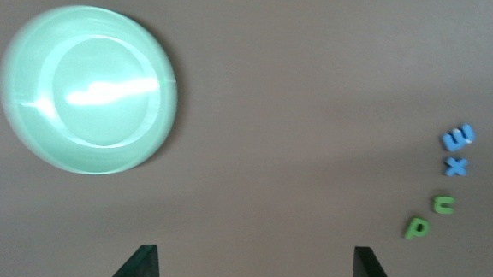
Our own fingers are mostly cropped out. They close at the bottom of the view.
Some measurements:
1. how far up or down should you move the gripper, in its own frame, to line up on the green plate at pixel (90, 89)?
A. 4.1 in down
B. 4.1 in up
B.
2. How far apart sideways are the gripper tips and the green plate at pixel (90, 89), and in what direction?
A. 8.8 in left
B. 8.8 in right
A.
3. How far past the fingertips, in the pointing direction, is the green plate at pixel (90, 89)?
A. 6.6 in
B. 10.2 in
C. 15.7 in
B.
